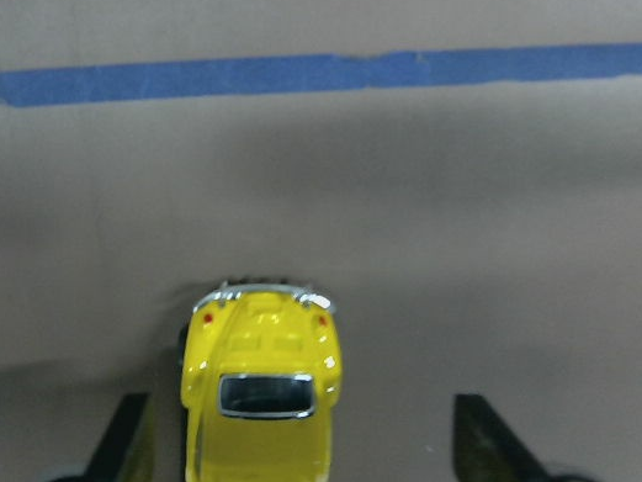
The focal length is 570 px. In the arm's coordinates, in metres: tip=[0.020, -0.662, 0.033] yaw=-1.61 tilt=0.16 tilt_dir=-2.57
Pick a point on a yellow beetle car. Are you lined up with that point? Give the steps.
Yellow beetle car: at (260, 380)
Spot straight below the gripper: (297, 411)
Offset right in the picture ≈ -0.010 m
Offset up in the picture ≈ 0.010 m
Picture right, in the arm's axes = (cos(yaw), sin(yaw)) = (cos(-1.61), sin(-1.61)) = (-0.039, -0.999)
Picture up, in the arm's axes = (-sin(yaw), cos(yaw)) = (0.999, -0.039)
Move = offset right × picture right + offset up × picture up = -0.010 × (-0.039, -0.999) + 0.010 × (0.999, -0.039) = (0.010, 0.010) m
Target = tip + move = (0.020, -0.662) + (0.010, 0.010) = (0.030, -0.652) m
Length of the move = √(0.010² + 0.010²) = 0.014 m
Lined up (within 0.02 m)? 0.014 < 0.02, so yes
